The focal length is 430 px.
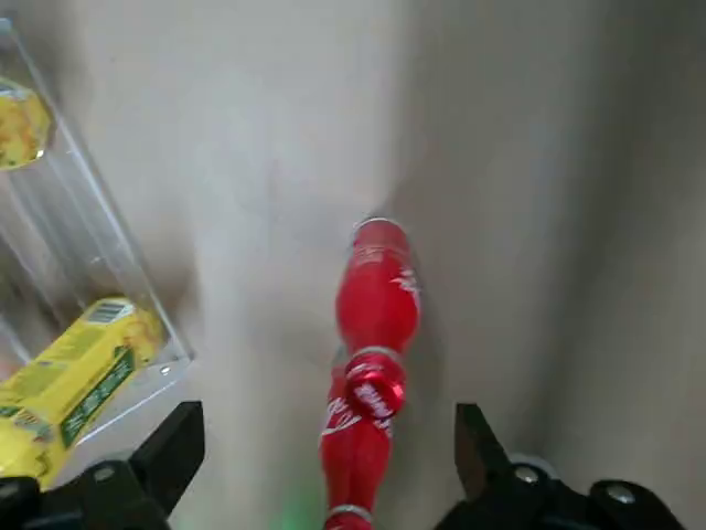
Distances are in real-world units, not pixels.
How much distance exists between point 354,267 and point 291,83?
14.5cm

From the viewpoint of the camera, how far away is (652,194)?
322 millimetres

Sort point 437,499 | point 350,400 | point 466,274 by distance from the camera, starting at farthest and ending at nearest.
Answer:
1. point 437,499
2. point 466,274
3. point 350,400

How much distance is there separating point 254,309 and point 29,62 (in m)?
0.255

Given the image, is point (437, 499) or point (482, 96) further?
point (437, 499)

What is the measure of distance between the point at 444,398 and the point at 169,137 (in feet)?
1.103

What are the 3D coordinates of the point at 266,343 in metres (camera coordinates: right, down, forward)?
(-0.084, 0.069, 0.407)

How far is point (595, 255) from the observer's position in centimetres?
34.6

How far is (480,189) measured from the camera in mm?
331

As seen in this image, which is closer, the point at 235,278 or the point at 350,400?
the point at 350,400

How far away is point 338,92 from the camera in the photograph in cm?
31.0

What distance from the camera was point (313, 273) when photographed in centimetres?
37.2

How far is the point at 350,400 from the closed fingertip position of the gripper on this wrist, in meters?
0.038

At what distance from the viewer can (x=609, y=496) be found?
8.8cm

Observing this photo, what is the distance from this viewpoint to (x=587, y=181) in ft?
1.057

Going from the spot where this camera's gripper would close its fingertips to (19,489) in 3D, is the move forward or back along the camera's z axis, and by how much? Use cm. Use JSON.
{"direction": "back", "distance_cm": 6.5}

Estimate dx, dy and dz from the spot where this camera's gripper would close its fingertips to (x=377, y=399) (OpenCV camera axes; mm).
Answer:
(18, 6, 32)

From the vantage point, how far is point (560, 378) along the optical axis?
39.7cm

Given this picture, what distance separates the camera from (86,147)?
0.341 metres

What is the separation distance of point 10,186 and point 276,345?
264 millimetres

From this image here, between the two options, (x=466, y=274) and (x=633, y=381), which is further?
(x=633, y=381)

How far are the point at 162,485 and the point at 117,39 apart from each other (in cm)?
32.0

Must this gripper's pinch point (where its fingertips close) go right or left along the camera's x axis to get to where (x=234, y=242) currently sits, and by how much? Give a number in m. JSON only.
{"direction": "left", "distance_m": 0.095}

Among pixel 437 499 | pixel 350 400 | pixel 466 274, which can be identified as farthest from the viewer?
pixel 437 499

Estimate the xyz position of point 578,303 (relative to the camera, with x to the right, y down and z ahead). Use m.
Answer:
(0.191, 0.027, 0.364)

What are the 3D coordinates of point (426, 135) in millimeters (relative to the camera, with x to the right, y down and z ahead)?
(53, -101, 317)

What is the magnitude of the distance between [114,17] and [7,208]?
0.194m
